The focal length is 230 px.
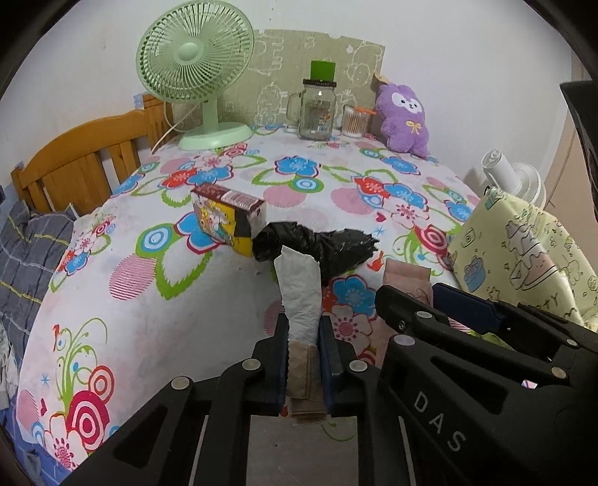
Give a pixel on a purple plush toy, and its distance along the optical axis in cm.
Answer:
[404, 115], 43.0 cm

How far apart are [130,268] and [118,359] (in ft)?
0.308

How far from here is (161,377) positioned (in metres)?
0.122

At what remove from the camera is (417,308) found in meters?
0.093

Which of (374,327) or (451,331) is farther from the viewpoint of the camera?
(374,327)

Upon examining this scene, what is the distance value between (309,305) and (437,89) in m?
0.753

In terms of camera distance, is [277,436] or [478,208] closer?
[277,436]

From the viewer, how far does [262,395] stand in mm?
65

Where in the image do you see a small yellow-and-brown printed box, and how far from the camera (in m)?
(227, 221), 0.186 m

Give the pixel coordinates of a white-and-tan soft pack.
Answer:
(301, 298)

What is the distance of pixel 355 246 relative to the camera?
180 millimetres

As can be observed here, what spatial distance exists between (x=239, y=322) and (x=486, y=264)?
210 mm

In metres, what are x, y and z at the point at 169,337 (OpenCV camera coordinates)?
(-0.098, 0.056, 0.144)

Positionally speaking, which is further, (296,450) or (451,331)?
(296,450)

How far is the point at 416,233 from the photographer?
249 mm

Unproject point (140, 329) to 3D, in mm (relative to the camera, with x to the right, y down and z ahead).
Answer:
(-127, 53, 143)

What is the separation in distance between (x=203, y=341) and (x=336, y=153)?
39.6cm

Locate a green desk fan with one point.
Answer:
(195, 74)

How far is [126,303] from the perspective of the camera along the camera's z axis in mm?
156

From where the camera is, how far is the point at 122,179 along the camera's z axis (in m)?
0.533

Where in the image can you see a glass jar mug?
(316, 108)

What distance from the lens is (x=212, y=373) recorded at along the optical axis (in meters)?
0.131

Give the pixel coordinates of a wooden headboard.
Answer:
(74, 157)
